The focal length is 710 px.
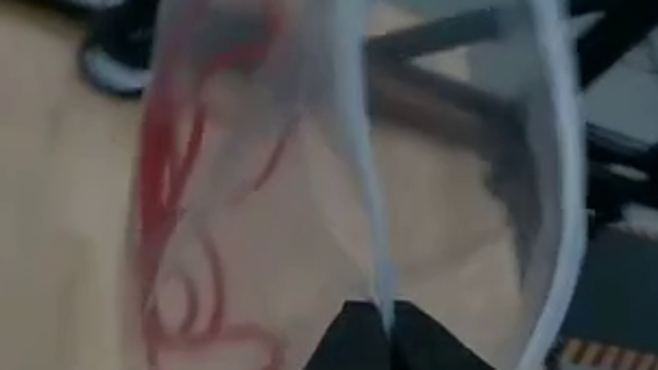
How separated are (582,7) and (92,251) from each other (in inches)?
16.89

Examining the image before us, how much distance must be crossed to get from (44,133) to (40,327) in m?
0.145

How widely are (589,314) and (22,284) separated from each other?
62.39 inches

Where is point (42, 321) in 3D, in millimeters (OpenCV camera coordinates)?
(-169, 80, 410)

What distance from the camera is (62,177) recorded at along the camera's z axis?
0.472m

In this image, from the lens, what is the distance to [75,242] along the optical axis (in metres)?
0.449

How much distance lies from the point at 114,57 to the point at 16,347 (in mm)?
230

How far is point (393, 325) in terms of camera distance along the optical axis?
9.4 cm

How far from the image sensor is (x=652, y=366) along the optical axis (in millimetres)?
1761

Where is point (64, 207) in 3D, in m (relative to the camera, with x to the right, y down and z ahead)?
(-0.174, 0.015, 0.460)

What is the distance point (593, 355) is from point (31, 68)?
1542 mm

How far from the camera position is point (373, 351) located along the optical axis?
0.084m

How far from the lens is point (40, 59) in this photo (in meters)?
0.520

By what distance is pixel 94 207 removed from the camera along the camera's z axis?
18.54 inches

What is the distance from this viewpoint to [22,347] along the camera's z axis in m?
0.396

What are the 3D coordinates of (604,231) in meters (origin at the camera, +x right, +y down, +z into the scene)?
(0.776, 0.132, 1.988)

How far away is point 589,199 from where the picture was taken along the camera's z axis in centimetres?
78.7
